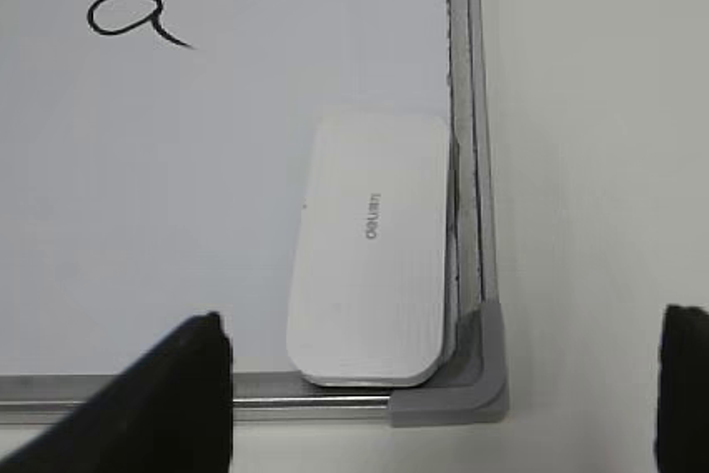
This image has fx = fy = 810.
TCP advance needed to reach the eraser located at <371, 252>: 19.7 cm
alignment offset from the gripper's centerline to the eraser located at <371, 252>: left by 2.5 cm, down by 8.8 cm
